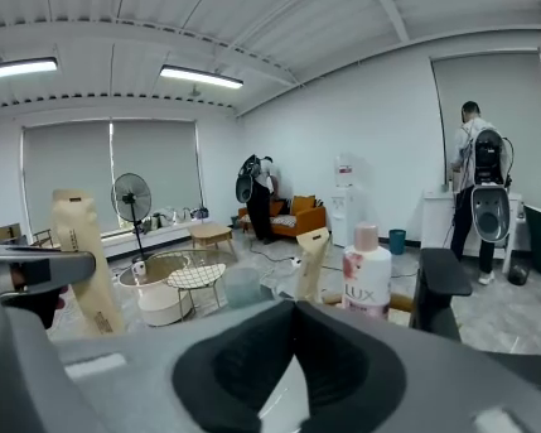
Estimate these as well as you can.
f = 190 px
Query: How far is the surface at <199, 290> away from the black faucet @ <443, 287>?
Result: 2.14 metres.
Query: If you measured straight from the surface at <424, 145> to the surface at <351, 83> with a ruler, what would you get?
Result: 1.44 metres.
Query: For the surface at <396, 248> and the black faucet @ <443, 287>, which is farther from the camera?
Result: The surface at <396, 248>.
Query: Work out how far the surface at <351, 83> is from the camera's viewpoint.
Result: 2.35 metres.
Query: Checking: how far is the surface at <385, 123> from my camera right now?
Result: 2.15 metres.
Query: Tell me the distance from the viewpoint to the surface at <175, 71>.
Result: 1.91 metres.
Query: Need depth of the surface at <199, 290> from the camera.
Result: 1.92 metres.
